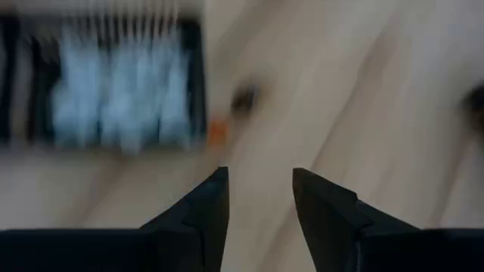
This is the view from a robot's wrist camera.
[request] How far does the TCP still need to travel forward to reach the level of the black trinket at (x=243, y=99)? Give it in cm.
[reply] 14.3 cm
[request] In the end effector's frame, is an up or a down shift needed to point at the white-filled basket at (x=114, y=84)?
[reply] Up
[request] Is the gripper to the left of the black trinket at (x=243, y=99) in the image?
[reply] No
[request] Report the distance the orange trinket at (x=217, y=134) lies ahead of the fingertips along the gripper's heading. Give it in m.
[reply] 0.118 m
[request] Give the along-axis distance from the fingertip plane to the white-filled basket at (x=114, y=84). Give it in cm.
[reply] 12.0 cm
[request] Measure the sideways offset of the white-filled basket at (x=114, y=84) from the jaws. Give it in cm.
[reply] 12.4 cm to the left
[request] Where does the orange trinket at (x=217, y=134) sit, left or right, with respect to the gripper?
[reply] Left
